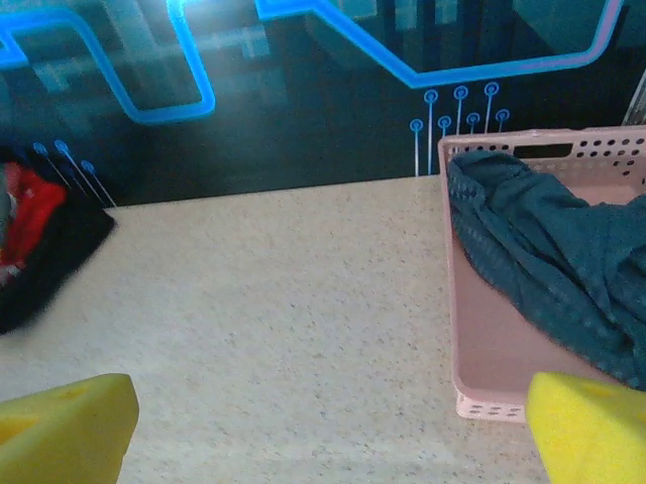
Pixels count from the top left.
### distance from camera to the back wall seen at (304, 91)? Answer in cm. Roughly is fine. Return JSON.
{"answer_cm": 50}

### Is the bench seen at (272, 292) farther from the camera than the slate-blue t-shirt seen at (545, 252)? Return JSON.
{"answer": true}

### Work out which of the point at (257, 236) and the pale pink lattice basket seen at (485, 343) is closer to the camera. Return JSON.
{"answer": "pale pink lattice basket seen at (485, 343)"}

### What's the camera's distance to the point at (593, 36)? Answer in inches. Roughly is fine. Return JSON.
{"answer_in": 17}

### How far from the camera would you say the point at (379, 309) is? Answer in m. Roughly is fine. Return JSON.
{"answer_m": 0.44}

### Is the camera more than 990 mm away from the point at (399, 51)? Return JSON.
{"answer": false}

